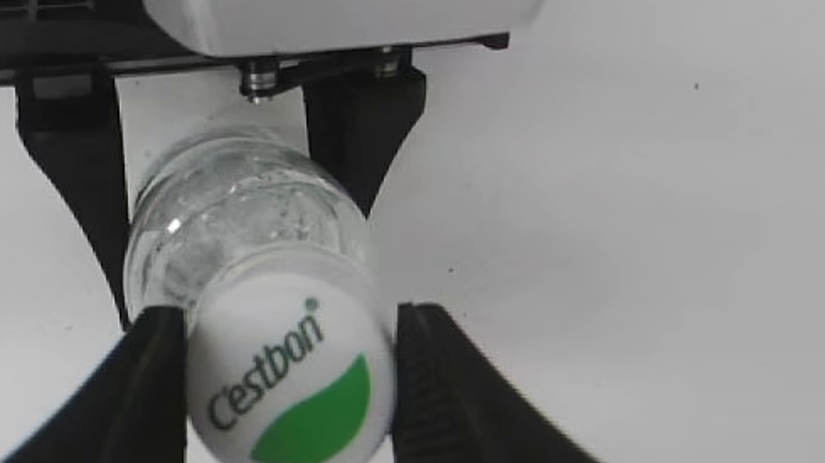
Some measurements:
The gap between the jaw tips and the cap @ (290, 396) is about 0.006 m.
